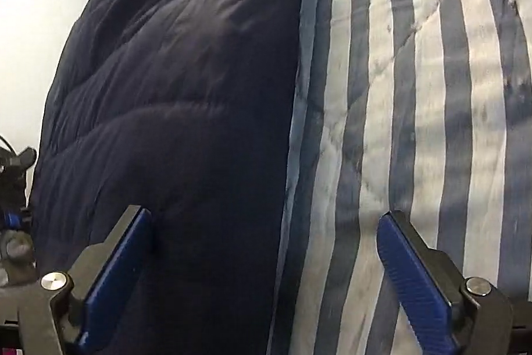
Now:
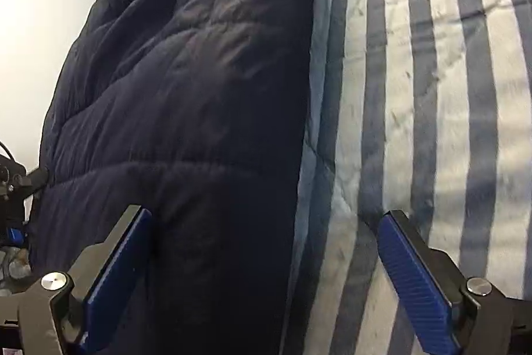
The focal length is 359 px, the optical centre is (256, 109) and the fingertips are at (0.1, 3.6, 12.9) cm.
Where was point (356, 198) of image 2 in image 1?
[342, 138]
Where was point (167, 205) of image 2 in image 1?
[167, 163]
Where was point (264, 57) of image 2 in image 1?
[258, 13]
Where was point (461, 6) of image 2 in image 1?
out of view
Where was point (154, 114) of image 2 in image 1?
[155, 66]
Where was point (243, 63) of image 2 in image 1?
[239, 18]
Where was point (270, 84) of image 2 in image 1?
[262, 38]
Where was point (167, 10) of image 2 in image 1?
out of view
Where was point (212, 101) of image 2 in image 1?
[211, 50]
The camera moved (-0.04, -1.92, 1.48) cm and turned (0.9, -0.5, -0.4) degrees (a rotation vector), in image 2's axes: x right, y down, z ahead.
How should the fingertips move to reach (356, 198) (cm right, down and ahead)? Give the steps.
In image 1: (342, 138)
Lens distortion: small
Without the rotation = (342, 138) rotated by (-0.9, 0.5, 0.4) degrees = (345, 144)
Shift in y = 144 − 198 = -54 px
Pixels from centre = 144 − 109 = 35 px
Depth = (focal length × move down − pixels from centre × move ahead) / shift = (359 × (-1.92) − 35 × 1.48) / (-54) = (-689.28 − 51.8) / (-54) = -741.08 / (-54) = 13.7 cm
Right of the camera ≈ 4.0 cm
Down from the camera ≈ 3.6 cm
Offset = (right, down, depth) − fingertips = (4.0, 3.6, 13.7) − (0.1, 3.6, 12.9) = (3.9, 0.0, 0.8) cm
Between the fingers? maybe
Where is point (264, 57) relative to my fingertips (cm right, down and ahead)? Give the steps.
In image 1: (258, 13)
Lens distortion: small
Without the rotation = (258, 13) rotated by (-0.9, 0.5, 0.4) degrees = (262, 19)
Shift in y = 19 − 57 = -38 px
Pixels from centre = 19 − 109 = -90 px
Depth = (focal length × move down − pixels from centre × move ahead) / shift = (359 × (-1.92) − (-90) × 1.48) / (-38) = (-689.28 − (-133.2)) / (-38) = -556.08 / (-38) = 14.6 cm
Right of the camera = (x − centre x) × depth / focal length = (264 − 256) × 14.6 / 359 = 0.3 cm
Down from the camera = (y − centre y) × depth / focal length = (57 − 109) × 14.6 / 359 = -2.1 cm
Offset = (right, down, depth) − fingertips = (0.3, -2.1, 14.6) − (0.1, 3.6, 12.9) = (0.2, -5.7, 1.7) cm
Between the fingers? no
